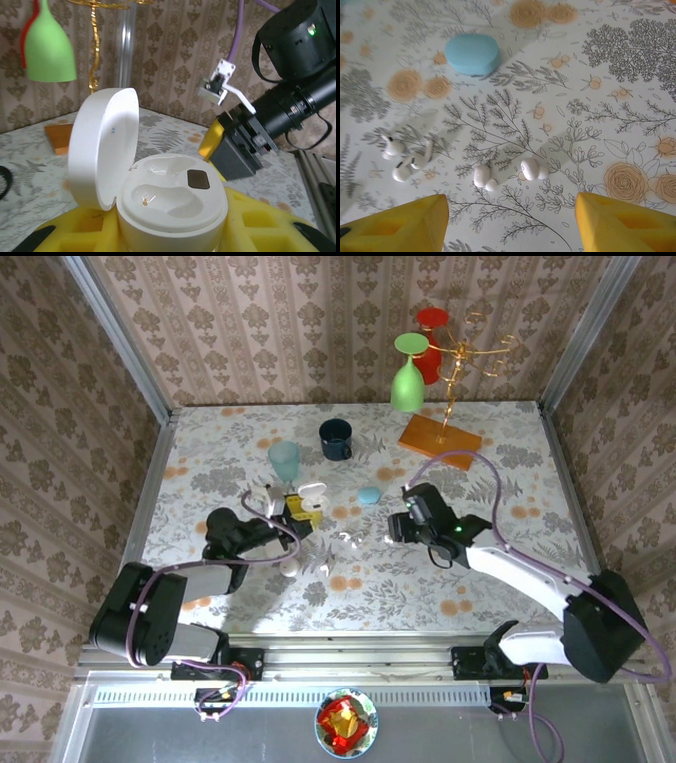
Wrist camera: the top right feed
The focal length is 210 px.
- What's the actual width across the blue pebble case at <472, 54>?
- 5.9cm
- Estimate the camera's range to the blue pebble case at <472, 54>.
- 21.5cm
